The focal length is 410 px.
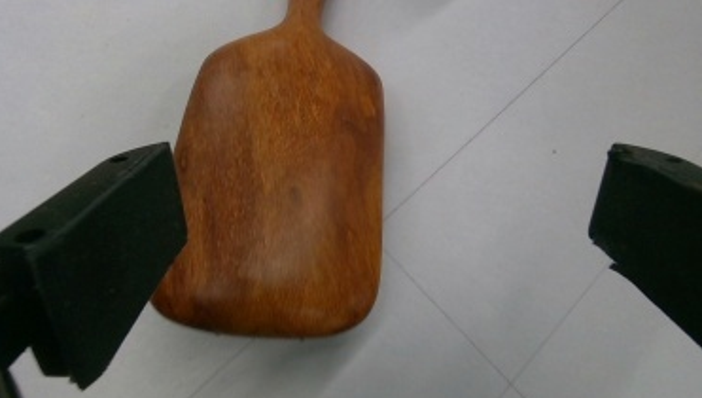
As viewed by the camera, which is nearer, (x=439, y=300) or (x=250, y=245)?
(x=250, y=245)

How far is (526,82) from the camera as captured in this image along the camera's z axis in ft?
0.734

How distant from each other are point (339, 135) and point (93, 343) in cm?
11.3

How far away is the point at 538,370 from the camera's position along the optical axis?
0.601ft

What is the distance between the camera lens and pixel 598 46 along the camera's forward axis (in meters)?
0.234

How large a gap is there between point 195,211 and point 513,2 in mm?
215

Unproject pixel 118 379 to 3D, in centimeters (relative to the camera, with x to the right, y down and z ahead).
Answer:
(-9.5, 7.4, 16.9)

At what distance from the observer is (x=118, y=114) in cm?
20.2

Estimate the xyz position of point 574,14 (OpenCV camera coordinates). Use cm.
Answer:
(13.3, -11.0, 23.9)

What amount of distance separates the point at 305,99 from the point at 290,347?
0.106m

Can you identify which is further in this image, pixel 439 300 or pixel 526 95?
pixel 526 95

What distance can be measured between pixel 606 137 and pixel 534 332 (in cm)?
11.4

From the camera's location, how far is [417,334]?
0.184 m

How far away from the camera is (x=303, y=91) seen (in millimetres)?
165

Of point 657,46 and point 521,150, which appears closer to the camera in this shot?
point 521,150

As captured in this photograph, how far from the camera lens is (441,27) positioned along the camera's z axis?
229 mm

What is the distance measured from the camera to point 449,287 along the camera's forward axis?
0.624 feet

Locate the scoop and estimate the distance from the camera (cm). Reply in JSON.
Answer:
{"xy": [284, 196], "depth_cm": 14.5}
